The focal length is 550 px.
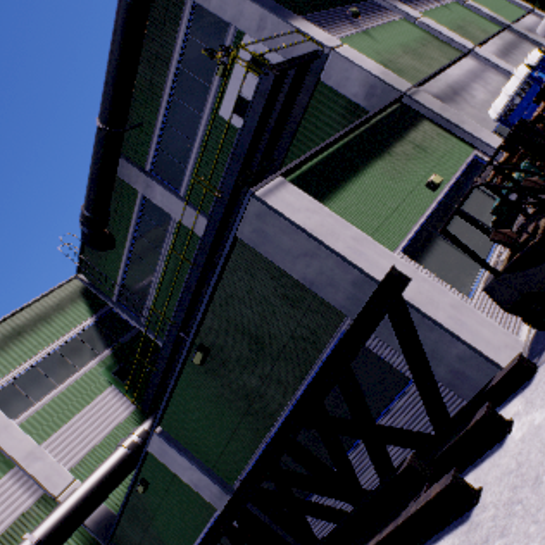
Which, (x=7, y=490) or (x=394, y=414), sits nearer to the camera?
(x=394, y=414)

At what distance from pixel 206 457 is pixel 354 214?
301 inches

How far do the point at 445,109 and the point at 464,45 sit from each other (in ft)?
24.9

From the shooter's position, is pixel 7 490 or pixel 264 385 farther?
pixel 7 490

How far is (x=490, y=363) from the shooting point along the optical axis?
8.42 m

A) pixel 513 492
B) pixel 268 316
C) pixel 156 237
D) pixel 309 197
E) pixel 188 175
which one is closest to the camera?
pixel 513 492

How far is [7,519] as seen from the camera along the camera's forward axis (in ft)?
63.6

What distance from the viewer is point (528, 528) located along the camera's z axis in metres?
5.20

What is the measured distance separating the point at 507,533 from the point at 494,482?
1.19 metres

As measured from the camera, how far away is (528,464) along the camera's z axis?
608cm

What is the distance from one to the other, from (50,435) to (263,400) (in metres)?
13.5

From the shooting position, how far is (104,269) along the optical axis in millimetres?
26415

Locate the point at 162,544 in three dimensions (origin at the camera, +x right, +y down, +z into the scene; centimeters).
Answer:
(-345, 853, 1781)

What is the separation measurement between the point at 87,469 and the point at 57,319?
7.31m

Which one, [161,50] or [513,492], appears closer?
[513,492]

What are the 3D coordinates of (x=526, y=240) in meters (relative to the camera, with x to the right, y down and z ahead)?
(3.82, -0.50, 8.22)

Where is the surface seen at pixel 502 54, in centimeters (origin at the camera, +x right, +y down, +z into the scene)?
(984, -937, 2310)

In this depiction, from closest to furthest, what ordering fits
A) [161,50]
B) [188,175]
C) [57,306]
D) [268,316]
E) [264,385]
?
1. [268,316]
2. [264,385]
3. [161,50]
4. [188,175]
5. [57,306]

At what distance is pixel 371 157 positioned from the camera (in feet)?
40.0

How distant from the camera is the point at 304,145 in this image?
1774cm

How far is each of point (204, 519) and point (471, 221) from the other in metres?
11.4

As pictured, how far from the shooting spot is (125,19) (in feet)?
56.1

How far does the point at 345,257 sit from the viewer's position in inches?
351
